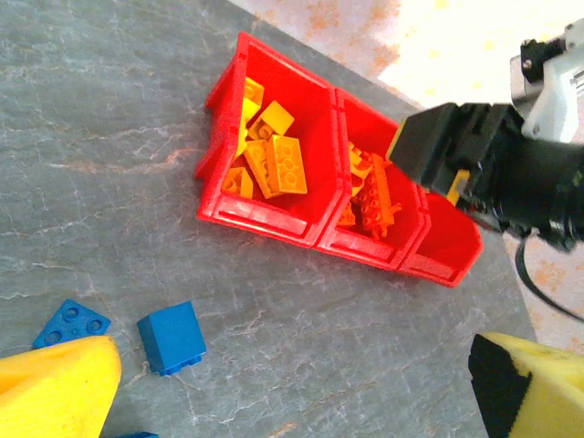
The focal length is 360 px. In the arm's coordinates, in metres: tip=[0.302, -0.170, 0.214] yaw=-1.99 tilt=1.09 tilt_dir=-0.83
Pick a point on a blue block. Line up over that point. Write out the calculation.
Blue block: pixel (173, 341)
Spot straight below the gripper: (111, 390)
Error right in the image: about 0.026 m
Error up in the image: about 0.029 m
Image right, in the arm's axes = (cos(yaw), sin(yaw)) = (cos(-1.99), sin(-1.99)) = (-0.407, -0.913)
Image up, in the arm's axes = (-sin(yaw), cos(yaw)) = (0.913, -0.407)
Move = error right * image right + error up * image up = 0.026 * (-0.407, -0.913) + 0.029 * (0.913, -0.407) = (0.016, -0.036) m
Target = tip + move = (0.302, -0.170) + (0.016, -0.036) = (0.318, -0.206) m
Distance to move = sqrt(0.016^2 + (-0.036)^2) = 0.039 m
Already lined up (within 0.02 m)? 0.039 >= 0.02, so no
